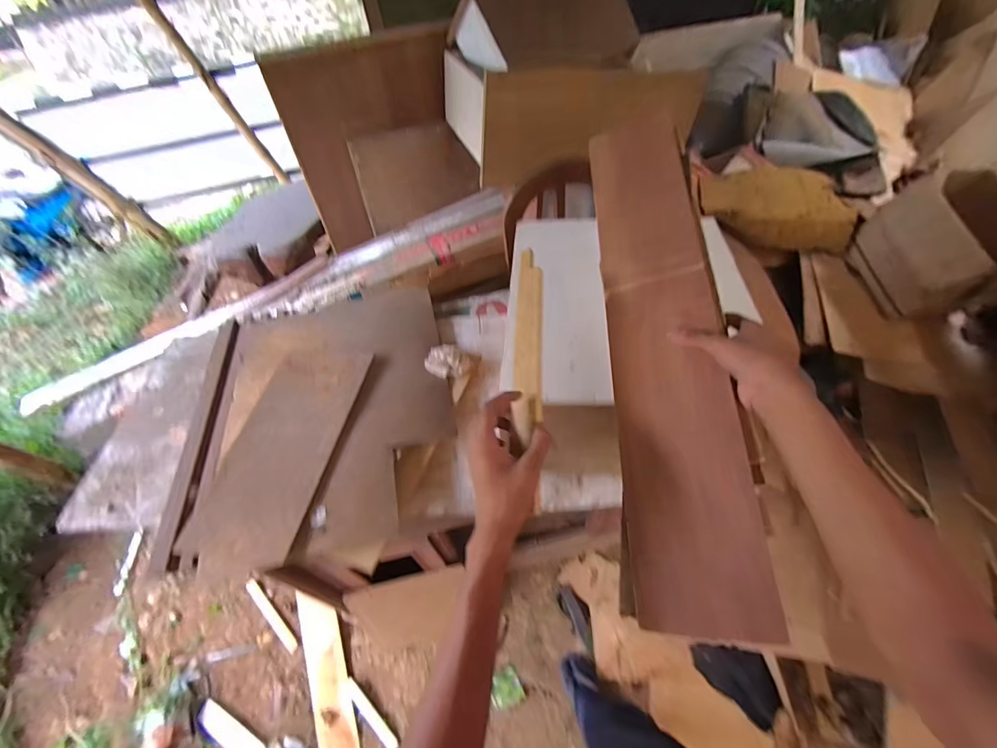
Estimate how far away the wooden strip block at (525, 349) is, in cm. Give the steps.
Edges: (527, 248), (527, 448)
Actual size ≈ 24.2 cm
Size in pixels = 448 - 248 = 200 px
Focal length ≈ 430 px
Distance = focal length × actual size / size in pixels = 430 × 24.2 / 200 = 52.0 cm
